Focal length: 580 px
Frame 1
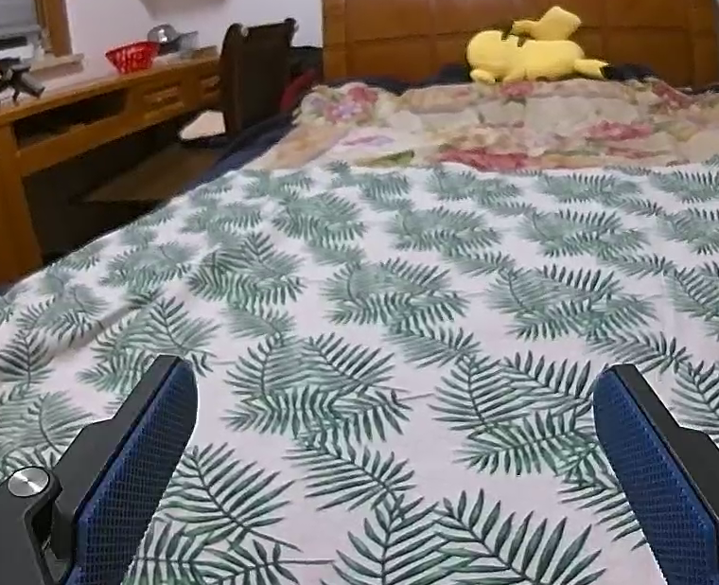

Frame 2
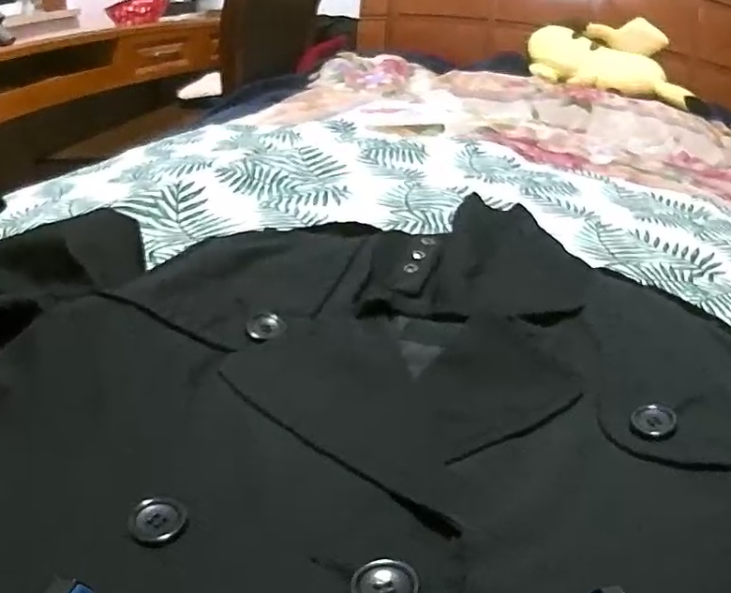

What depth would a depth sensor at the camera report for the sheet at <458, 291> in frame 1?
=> 0.680 metres
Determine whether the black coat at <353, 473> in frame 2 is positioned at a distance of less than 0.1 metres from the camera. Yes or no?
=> no
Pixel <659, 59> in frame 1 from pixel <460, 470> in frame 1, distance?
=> 1.868 metres
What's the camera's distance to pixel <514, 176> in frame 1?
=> 1.053 metres
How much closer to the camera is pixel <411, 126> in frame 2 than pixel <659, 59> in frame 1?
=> 0.733 metres
